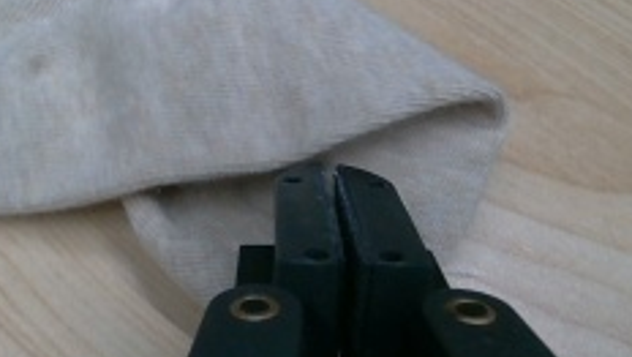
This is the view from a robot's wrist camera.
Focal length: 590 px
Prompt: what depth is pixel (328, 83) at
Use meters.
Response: 0.111 meters

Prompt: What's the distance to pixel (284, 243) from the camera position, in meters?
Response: 0.077 meters

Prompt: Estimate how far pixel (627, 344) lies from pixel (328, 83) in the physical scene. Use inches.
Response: 3.0 inches

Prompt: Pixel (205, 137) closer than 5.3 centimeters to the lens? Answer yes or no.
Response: no

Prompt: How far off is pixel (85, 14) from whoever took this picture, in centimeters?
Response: 11.2 centimeters

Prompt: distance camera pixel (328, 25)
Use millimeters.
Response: 116 millimeters

